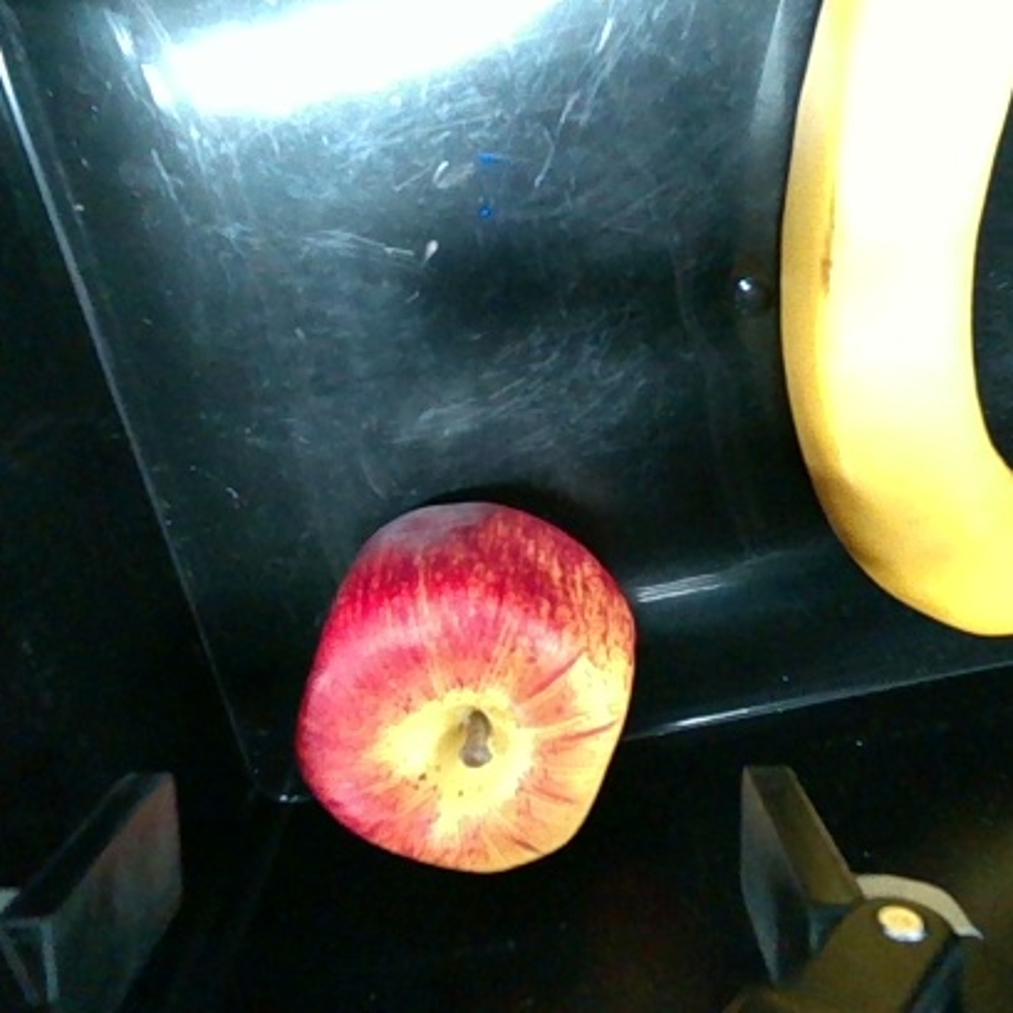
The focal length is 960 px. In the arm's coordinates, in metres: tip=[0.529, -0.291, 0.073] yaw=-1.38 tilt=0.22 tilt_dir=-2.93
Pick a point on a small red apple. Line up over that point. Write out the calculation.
Small red apple: at (469, 687)
Where the gripper would land: (470, 723)
Gap right in the image ≈ 0.001 m
Gap up in the image ≈ 0.009 m
Image right, in the arm's axes = (cos(yaw), sin(yaw)) = (cos(-1.38), sin(-1.38)) = (0.190, -0.982)
Image up, in the arm's axes = (-sin(yaw), cos(yaw)) = (0.982, 0.190)
Move = gap right * image right + gap up * image up = 0.001 * (0.190, -0.982) + 0.009 * (0.982, 0.190) = (0.009, 0.001) m
Target = tip + move = (0.529, -0.291) + (0.009, 0.001) = (0.538, -0.290) m
Distance to move = sqrt(0.009^2 + 0.001^2) = 0.009 m
Lined up already (within 0.02 m)? 0.009 < 0.02, so yes
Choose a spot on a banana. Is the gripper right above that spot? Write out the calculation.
Banana: at (915, 271)
Where the gripper would land: (470, 723)
Gap right in the image ≈ 0.087 m
Gap up in the image ≈ 0.080 m
Image right, in the arm's axes = (cos(yaw), sin(yaw)) = (cos(-1.38), sin(-1.38)) = (0.190, -0.982)
Image up, in the arm's axes = (-sin(yaw), cos(yaw)) = (0.982, 0.190)
Move = gap right * image right + gap up * image up = 0.087 * (0.190, -0.982) + 0.080 * (0.982, 0.190) = (0.095, -0.070) m
Target = tip + move = (0.529, -0.291) + (0.095, -0.070) = (0.624, -0.361) m
Distance to move = sqrt(0.095^2 + (-0.070)^2) = 0.118 m
Lined up (within 0.02 m)? 0.118 >= 0.02, so no
